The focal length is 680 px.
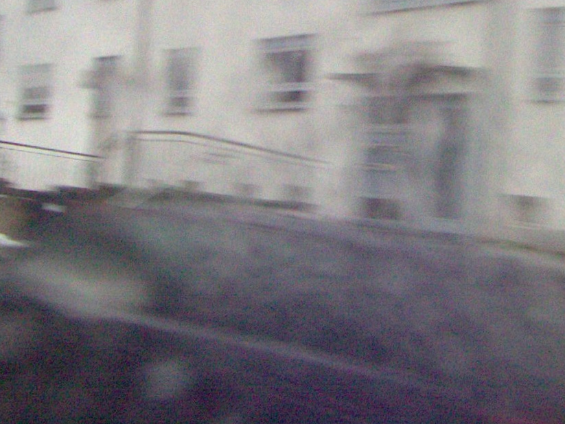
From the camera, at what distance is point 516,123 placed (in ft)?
33.5

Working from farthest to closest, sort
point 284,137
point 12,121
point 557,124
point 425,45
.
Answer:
1. point 12,121
2. point 284,137
3. point 557,124
4. point 425,45

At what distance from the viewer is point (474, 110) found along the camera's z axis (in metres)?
10.8

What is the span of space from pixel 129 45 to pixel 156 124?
2126mm

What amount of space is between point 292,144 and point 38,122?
8412 millimetres

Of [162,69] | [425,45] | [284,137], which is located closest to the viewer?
[425,45]

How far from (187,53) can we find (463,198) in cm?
713

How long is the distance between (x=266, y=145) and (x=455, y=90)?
3.98 metres

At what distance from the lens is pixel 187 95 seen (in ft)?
48.3

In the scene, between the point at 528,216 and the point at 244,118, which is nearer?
the point at 528,216

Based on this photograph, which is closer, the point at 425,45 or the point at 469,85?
the point at 425,45

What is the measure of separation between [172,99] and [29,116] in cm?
523

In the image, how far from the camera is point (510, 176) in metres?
10.3

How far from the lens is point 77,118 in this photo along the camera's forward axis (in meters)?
17.0

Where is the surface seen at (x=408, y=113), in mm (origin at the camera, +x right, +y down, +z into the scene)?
(1184, -891, 6252)

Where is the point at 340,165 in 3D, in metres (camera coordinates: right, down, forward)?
(1.06, -0.81, 12.22)

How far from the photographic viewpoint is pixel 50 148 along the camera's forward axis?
697 inches

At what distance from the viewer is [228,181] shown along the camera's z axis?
543 inches

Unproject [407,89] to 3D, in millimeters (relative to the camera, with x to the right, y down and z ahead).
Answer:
(1156, -1079, 6145)

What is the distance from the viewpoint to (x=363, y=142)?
39.6ft

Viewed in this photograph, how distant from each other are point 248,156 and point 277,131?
80 centimetres

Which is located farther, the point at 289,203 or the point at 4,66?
the point at 4,66

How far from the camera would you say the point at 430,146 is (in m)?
11.3
